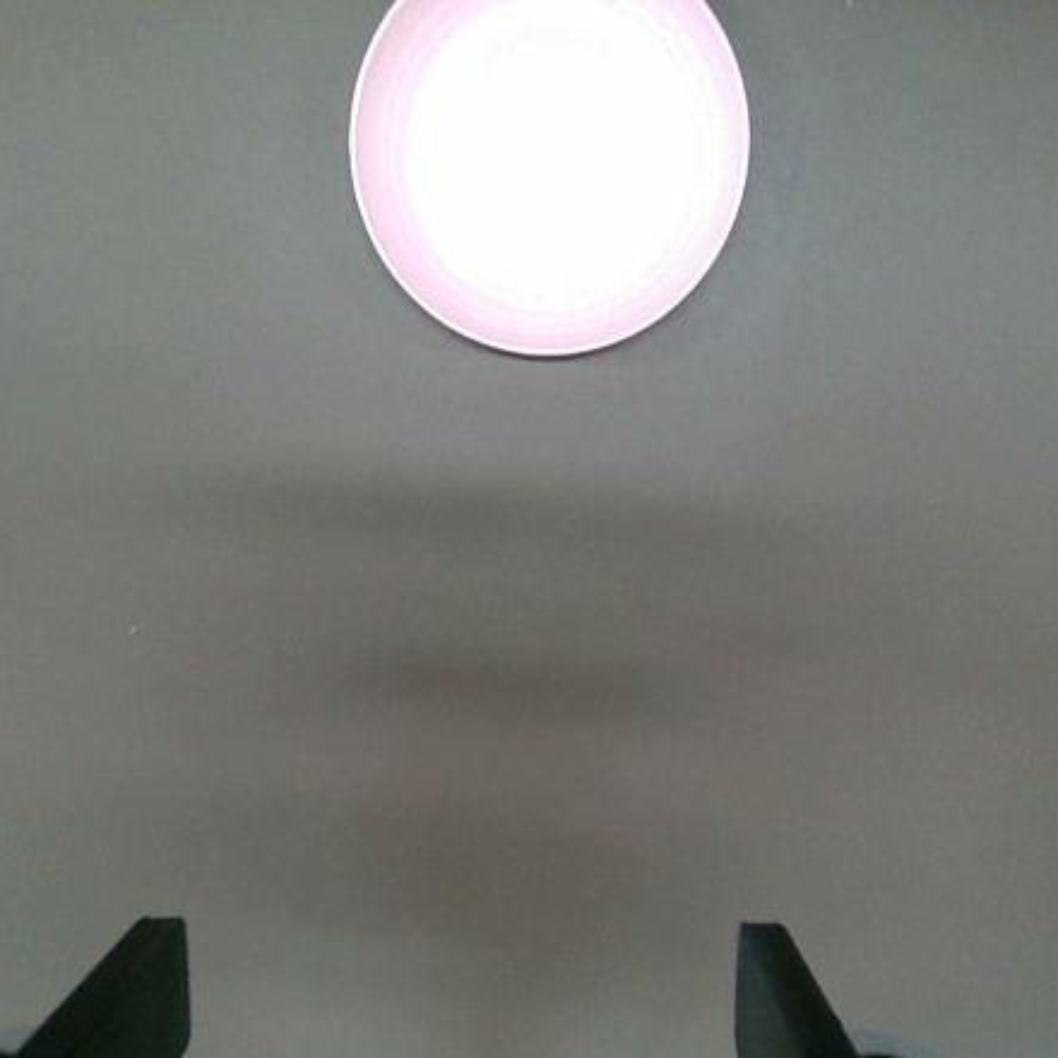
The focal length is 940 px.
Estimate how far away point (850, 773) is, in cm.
55.4
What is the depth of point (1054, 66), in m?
0.463
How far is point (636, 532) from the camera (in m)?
0.526
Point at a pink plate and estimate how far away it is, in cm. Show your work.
Position in the image: (551, 145)
Opposite edges: (354, 177), (744, 177)
Size in pixels = 744 - 354 = 390 px
Physical size ≈ 19.4 cm
Distance from the camera = focal length × physical size / size in pixels = 940 × 19.4 / 390 = 46.8 cm
